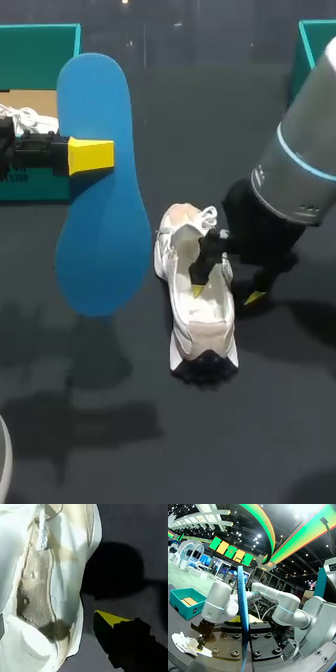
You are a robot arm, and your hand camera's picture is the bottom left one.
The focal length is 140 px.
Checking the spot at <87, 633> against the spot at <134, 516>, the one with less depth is the spot at <134, 516>.
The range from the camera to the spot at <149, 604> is 16.9 cm.
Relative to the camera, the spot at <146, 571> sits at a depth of 16.1 cm.
